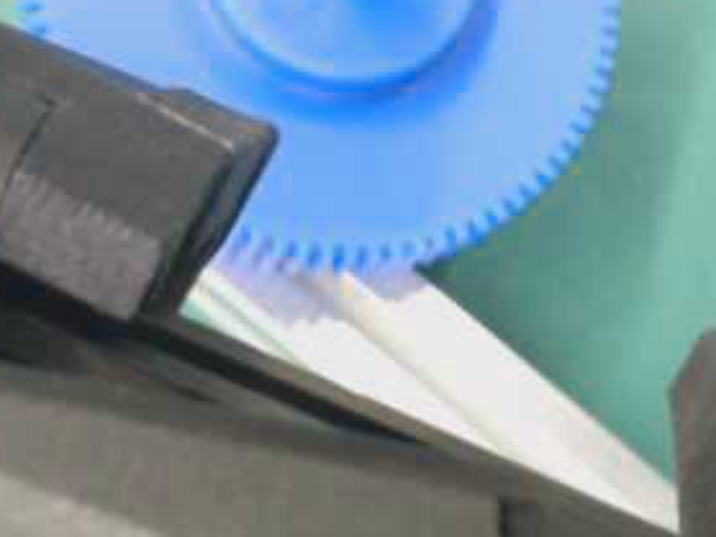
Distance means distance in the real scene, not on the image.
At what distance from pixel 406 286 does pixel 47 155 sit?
0.21 meters

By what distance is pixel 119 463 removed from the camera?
9.7 cm

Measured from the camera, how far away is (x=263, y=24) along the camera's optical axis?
0.31 meters

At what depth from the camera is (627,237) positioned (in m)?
0.36

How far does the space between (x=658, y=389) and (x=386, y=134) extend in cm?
8.3

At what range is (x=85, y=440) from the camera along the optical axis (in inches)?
3.84

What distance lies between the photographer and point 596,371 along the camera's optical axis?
352mm

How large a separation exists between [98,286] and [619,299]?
24.1cm

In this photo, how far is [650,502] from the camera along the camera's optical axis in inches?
13.13

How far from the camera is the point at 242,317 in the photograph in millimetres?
327

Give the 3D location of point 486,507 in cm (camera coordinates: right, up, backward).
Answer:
(0.8, -1.5, -10.4)

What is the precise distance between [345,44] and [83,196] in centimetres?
19.1

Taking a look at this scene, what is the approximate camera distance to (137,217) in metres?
0.13

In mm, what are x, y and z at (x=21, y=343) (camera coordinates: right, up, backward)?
(-26, -6, -131)

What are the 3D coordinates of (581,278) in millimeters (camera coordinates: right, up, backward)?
(48, -2, -356)

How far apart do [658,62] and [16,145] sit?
26.5cm

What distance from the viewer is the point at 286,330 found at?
32.6cm

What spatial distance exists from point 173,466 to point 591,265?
0.27 metres
